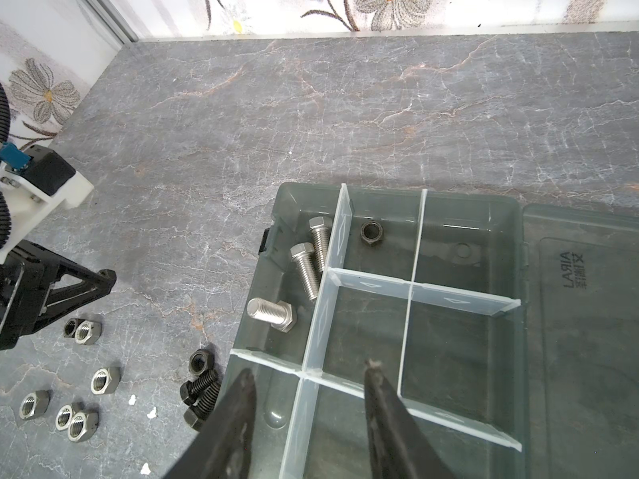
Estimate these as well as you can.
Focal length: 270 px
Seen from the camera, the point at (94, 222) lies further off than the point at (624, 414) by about 198 mm.
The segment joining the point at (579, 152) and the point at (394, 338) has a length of 225 mm.
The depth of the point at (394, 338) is 233 mm.
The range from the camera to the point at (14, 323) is 190 mm.
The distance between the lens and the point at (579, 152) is 252 mm.
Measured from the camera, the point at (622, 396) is 191 mm away.
